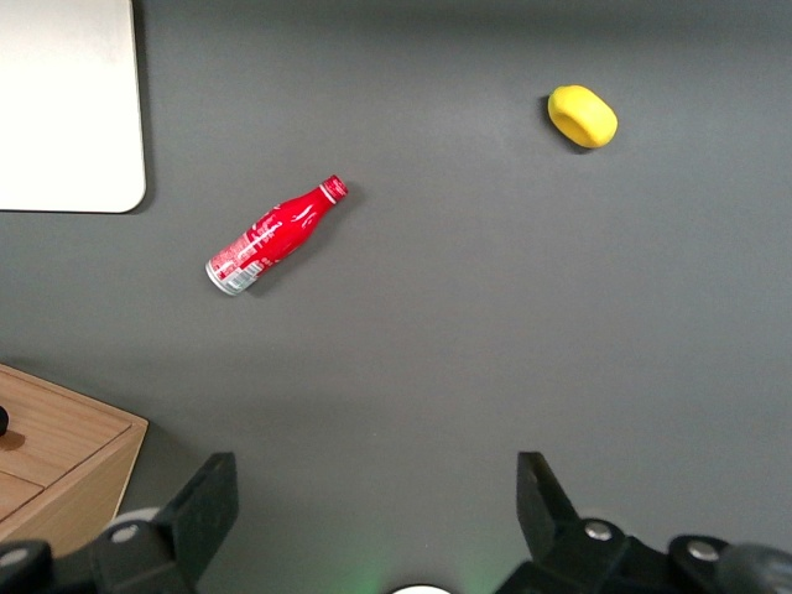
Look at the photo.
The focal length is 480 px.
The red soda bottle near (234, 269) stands 48 mm high.
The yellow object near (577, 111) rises 49 mm from the table.
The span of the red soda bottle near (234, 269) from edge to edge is 49 mm.
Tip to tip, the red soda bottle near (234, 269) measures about 194 mm.
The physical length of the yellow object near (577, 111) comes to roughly 83 mm.
